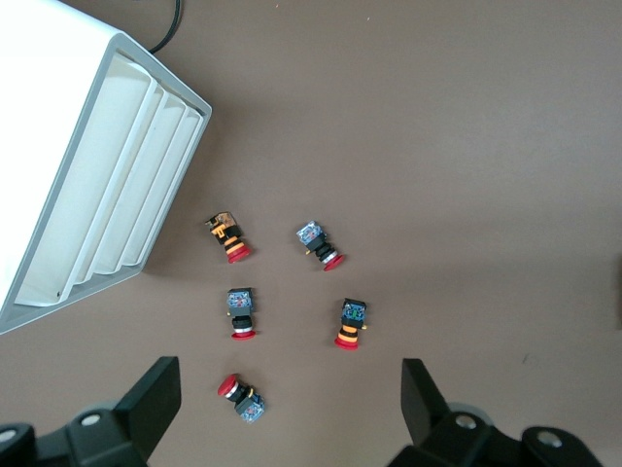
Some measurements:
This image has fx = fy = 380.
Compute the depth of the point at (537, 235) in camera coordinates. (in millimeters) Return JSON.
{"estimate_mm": 607}

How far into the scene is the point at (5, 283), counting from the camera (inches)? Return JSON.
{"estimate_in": 12.5}

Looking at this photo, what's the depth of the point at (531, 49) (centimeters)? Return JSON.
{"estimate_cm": 57.6}

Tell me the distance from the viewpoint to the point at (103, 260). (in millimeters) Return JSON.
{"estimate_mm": 479}

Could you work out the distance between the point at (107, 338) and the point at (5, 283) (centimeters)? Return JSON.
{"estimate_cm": 33.9}

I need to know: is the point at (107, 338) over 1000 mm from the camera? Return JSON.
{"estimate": false}

